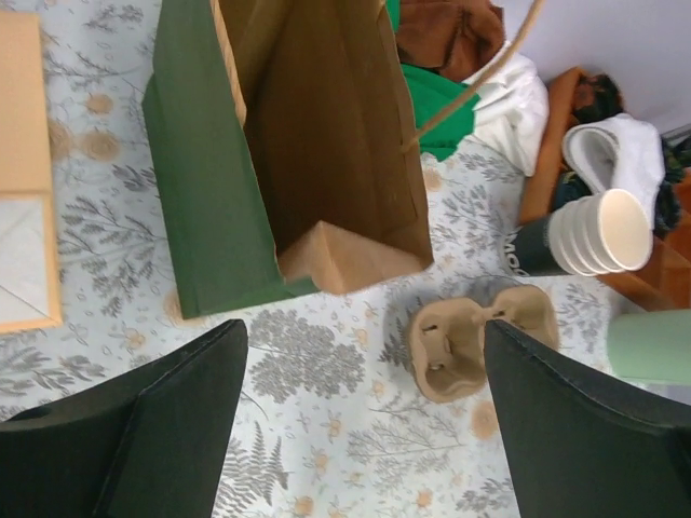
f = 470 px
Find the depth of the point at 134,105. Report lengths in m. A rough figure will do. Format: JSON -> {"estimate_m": 0.44}
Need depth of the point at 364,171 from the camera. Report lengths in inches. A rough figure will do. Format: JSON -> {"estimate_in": 11}
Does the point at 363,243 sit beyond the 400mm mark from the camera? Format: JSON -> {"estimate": false}
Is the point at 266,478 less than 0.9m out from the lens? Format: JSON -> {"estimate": true}
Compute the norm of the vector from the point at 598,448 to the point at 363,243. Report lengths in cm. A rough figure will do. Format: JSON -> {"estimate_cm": 18}
